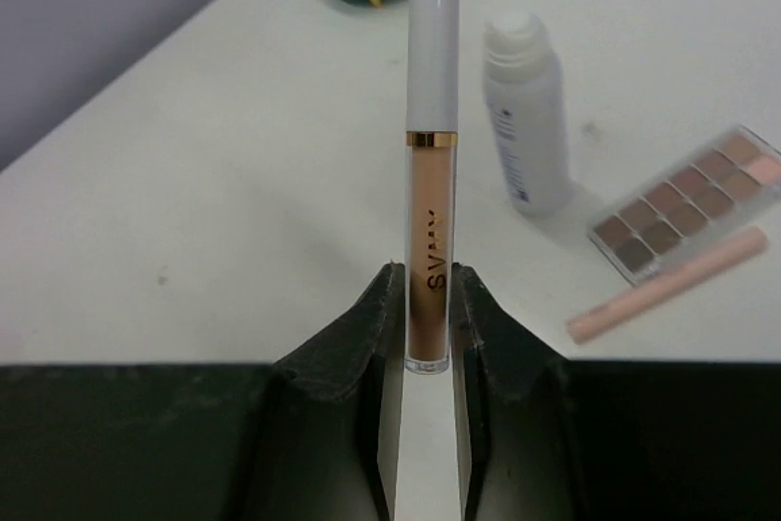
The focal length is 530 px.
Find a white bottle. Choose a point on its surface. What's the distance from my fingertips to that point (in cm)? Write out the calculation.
Where the fingertips would meet: pixel (427, 277), depth ≈ 14.9 cm
White bottle: pixel (523, 108), depth ≈ 28.0 cm
Forward = object depth − fingertip depth = 28.0 − 14.9 = 13.1 cm
Right of the fingertips ≈ 5.0 cm
Down from the fingertips ≈ -7.0 cm
Straight-line distance = √(forward² + right² + down²) = √(13.1² + 5.0² + (-7.0)²) = 15.7 cm
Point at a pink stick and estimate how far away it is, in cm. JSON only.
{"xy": [665, 282], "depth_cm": 31.7}
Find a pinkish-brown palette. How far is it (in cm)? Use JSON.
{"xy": [696, 202], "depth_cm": 34.1}
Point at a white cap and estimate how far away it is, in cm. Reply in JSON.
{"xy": [433, 56], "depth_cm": 13.3}
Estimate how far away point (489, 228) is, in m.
0.374
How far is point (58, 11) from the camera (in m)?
0.564
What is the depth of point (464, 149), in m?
0.417
